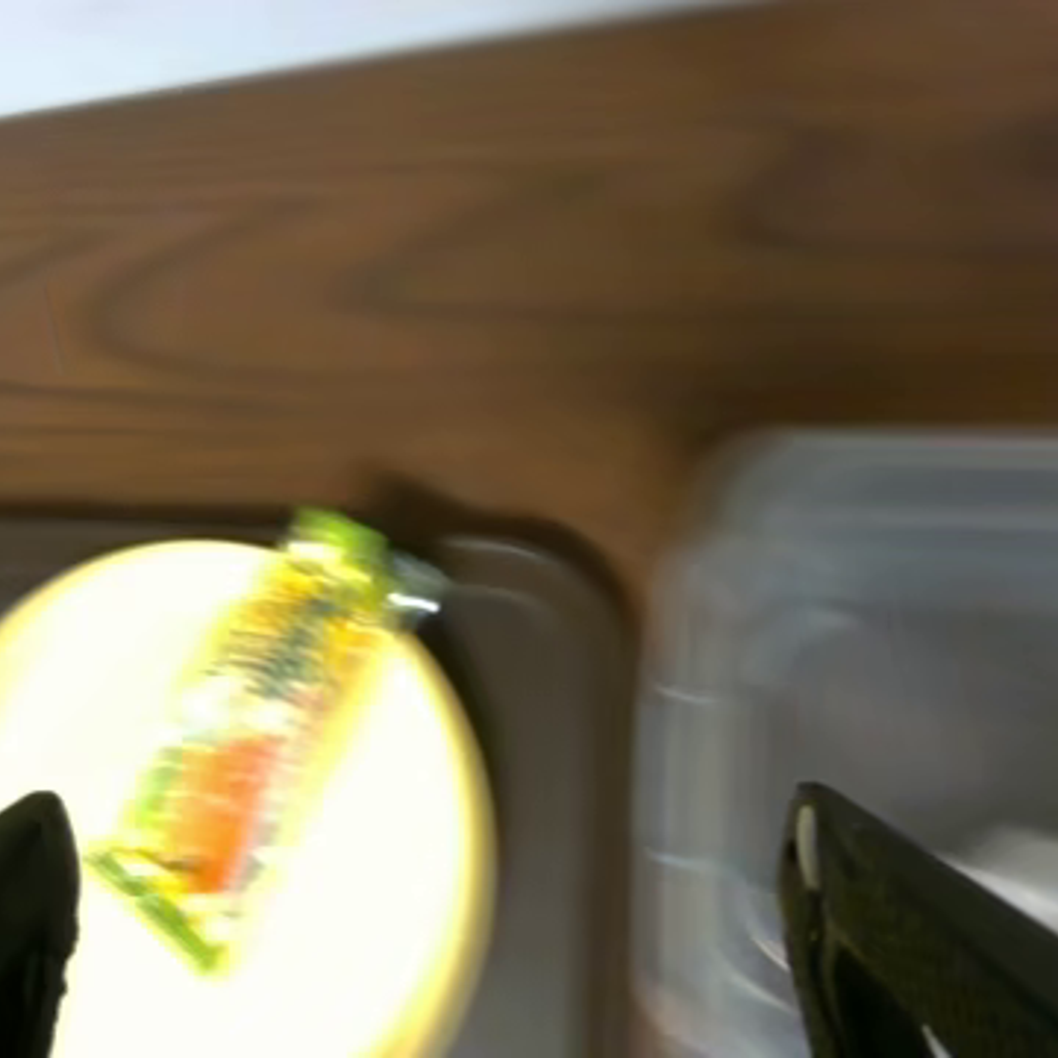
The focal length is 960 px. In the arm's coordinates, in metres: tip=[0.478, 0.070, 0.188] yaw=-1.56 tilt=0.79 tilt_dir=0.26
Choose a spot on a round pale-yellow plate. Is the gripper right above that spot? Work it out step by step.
Round pale-yellow plate: at (348, 980)
Where the gripper would land: (570, 859)
Error right in the picture ≈ -0.063 m
Error up in the picture ≈ -0.033 m
Picture right, in the arm's axes = (cos(yaw), sin(yaw)) = (cos(-1.56), sin(-1.56)) = (0.011, -1.000)
Picture up, in the arm's axes = (-sin(yaw), cos(yaw)) = (1.000, 0.011)
Move = error right · picture right + error up · picture up = -0.063 · (0.011, -1.000) + (-0.033) · (1.000, 0.011) = (-0.034, 0.063) m
Target = tip + move = (0.478, 0.070) + (-0.034, 0.063) = (0.444, 0.133) m
Distance to move = √((-0.034)² + 0.063²) = 0.072 m
Lined up (within 0.02 m)? 0.072 ≥ 0.02, so no
